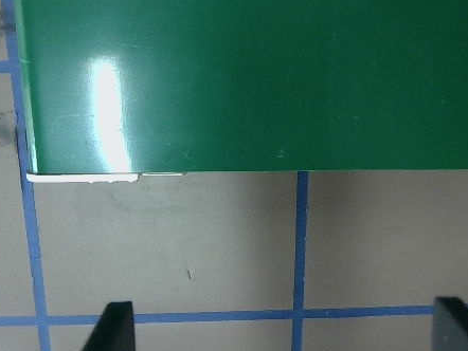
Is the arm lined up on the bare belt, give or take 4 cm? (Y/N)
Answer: N
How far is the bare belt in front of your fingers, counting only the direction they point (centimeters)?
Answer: 19.4 cm
